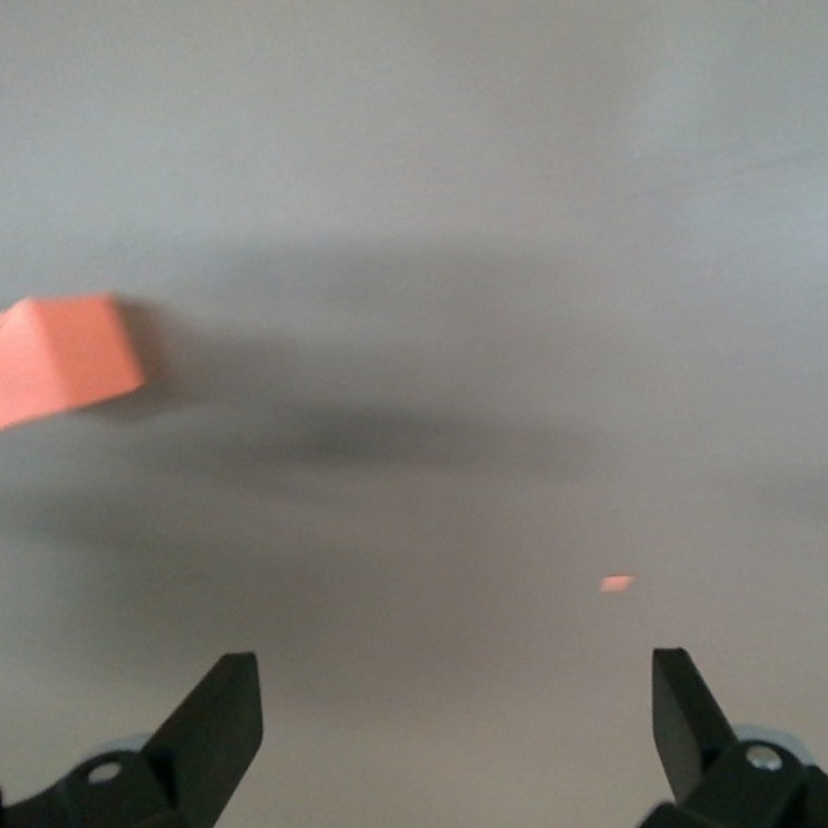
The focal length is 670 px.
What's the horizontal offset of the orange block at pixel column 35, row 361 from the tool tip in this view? left 240 mm
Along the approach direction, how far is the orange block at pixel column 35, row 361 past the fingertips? 207 mm
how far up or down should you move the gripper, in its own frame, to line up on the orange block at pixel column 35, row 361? up 67 mm
